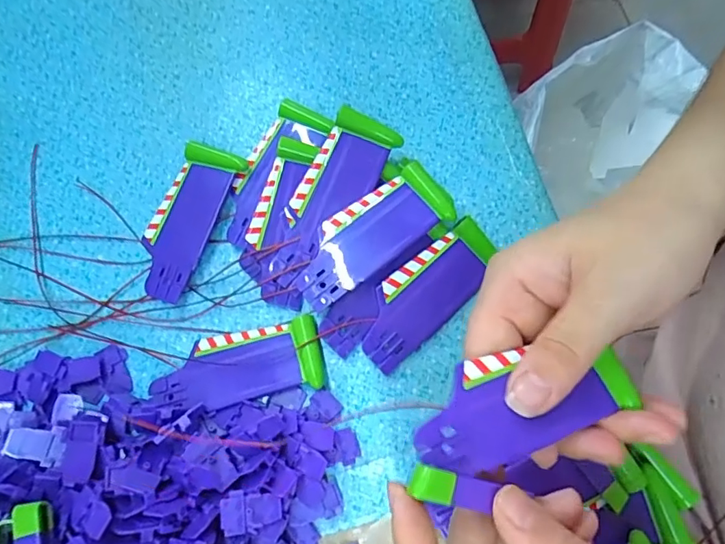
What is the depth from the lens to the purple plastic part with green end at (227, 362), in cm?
26.7
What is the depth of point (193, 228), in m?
0.28
